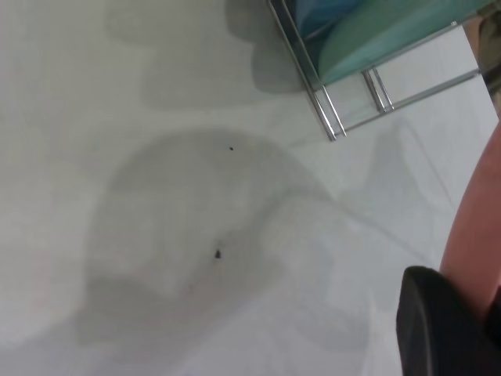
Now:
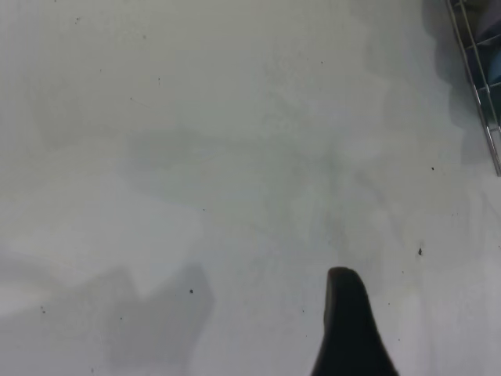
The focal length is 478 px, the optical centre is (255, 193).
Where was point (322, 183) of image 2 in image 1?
[36, 199]
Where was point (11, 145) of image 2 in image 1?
out of view
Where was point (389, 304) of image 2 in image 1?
[171, 332]
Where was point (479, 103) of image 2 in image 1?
[296, 61]
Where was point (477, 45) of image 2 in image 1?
out of view
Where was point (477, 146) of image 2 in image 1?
[297, 112]
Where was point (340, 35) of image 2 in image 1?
out of view
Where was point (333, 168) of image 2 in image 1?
[56, 174]
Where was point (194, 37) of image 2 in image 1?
out of view
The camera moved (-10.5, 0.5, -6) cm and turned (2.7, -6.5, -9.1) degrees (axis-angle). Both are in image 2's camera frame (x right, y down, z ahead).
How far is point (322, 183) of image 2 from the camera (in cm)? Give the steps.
Match in image 1: (36, 199)
Lens distortion: small
Corrected for the turn = (36, 199) rotated by (-2.7, 6.5, 9.1) degrees = (98, 192)
Disparity in x = 98 - 322 = -224 px
Pixels from centre = 98 - 255 = -157 px
Depth = (focal length * move right - pixels from centre * move ahead) / disparity = (478 * (-10.5) - (-157) * (-6)) / (-224) = (-5019 - 942) / (-224) = -5961 / (-224) = 26.6 cm
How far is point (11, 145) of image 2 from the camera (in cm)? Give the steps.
Match in image 1: out of view, so can't triangulate
Depth by eye ~ 17.0 cm
